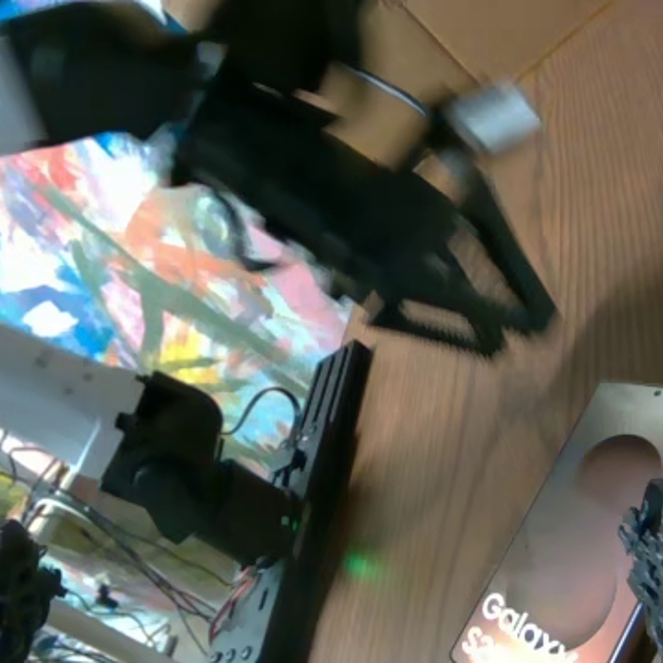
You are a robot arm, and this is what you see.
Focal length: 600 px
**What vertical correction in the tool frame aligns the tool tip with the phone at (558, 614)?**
down: 15.2 cm

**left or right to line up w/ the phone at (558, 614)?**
right

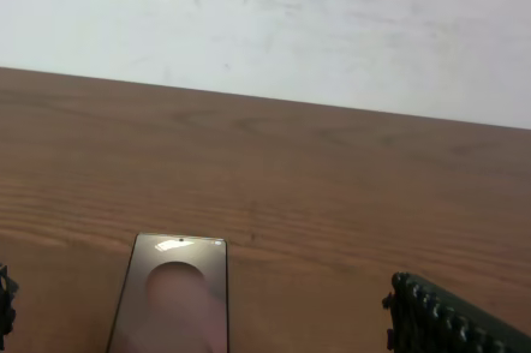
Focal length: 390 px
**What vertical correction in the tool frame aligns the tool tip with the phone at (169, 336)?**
down: 14.8 cm

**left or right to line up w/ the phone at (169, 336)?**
left

